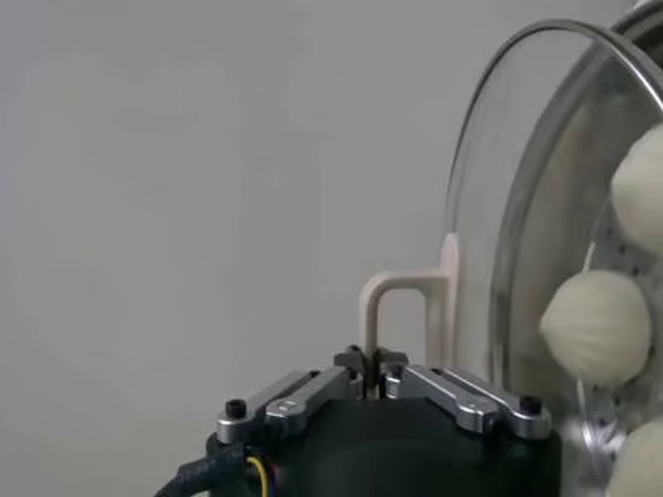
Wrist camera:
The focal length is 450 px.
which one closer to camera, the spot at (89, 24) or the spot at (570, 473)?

The spot at (570, 473).

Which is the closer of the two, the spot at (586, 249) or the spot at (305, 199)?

The spot at (586, 249).

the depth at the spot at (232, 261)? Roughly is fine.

About 550 millimeters.

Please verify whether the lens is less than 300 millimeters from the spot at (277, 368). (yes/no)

No.

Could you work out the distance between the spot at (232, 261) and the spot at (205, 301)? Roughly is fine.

About 60 millimeters.

